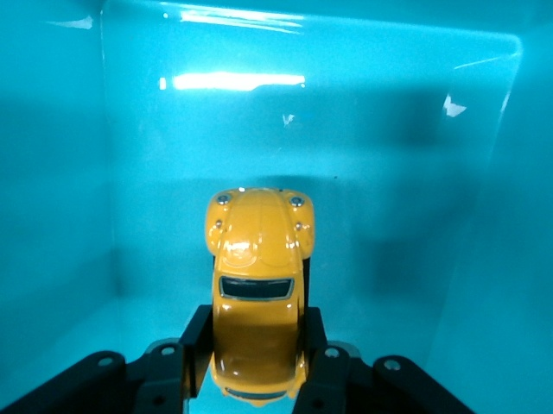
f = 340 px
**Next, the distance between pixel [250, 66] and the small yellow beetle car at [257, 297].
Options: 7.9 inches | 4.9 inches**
4.9 inches

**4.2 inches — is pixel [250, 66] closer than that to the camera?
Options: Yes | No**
No

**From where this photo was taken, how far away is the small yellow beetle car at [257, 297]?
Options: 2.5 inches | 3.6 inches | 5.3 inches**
5.3 inches

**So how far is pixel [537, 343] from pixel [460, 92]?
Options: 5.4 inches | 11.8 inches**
5.4 inches

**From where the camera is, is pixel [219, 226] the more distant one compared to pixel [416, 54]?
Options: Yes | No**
No

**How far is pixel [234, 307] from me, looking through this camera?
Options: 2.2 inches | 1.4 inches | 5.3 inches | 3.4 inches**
5.3 inches

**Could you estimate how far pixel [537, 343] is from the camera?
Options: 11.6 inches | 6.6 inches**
6.6 inches

